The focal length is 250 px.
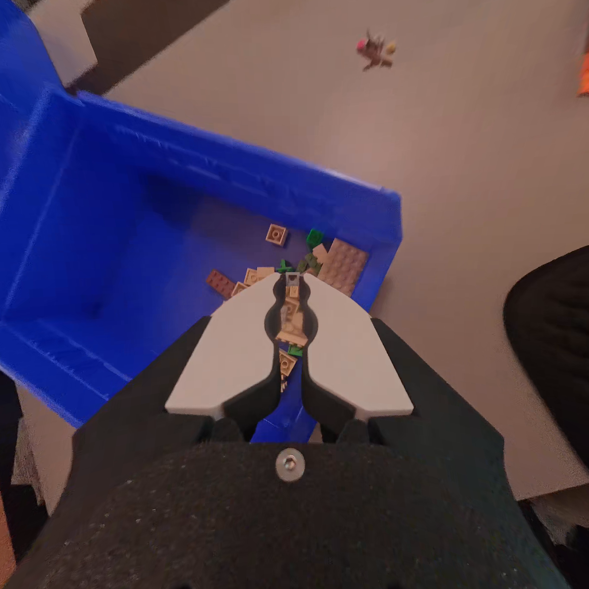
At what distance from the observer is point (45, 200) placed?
0.216 meters

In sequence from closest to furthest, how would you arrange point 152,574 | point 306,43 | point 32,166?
1. point 152,574
2. point 32,166
3. point 306,43

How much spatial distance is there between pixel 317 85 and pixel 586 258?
0.273 meters

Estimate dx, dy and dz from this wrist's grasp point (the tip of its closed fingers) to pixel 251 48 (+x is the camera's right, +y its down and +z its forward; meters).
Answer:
(-0.045, -0.259, 0.126)

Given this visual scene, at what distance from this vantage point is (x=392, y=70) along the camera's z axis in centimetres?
23.4

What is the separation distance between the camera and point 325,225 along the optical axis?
20.2cm

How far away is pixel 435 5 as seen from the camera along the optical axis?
9.00 inches

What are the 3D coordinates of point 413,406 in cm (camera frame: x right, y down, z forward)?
(3.1, 2.9, 6.4)

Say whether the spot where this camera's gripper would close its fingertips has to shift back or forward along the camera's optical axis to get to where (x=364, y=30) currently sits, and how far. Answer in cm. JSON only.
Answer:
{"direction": "forward", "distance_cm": 9.9}

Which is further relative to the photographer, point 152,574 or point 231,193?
point 231,193

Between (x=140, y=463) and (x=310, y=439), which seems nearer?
(x=140, y=463)

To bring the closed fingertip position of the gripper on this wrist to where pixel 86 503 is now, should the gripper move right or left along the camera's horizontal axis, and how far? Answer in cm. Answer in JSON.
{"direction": "left", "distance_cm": 3.8}

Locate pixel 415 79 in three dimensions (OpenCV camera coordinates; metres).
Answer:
(0.112, -0.199, 0.229)

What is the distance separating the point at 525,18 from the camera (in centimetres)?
21.1

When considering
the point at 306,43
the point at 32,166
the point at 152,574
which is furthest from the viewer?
the point at 306,43

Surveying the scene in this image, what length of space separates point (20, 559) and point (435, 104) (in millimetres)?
631

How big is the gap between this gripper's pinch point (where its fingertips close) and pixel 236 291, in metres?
0.116

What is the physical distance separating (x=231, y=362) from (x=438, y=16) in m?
0.351

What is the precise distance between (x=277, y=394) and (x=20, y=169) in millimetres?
275

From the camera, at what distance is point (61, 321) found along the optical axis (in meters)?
0.254

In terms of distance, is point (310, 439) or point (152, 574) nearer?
point (152, 574)

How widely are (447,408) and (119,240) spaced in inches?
13.25

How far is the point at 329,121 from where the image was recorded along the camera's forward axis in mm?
246

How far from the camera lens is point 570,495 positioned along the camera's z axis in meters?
0.235

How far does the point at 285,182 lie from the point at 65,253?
0.235 m

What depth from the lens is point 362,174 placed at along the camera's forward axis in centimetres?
23.5

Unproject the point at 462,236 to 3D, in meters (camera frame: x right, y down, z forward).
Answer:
(0.145, -0.050, 0.213)
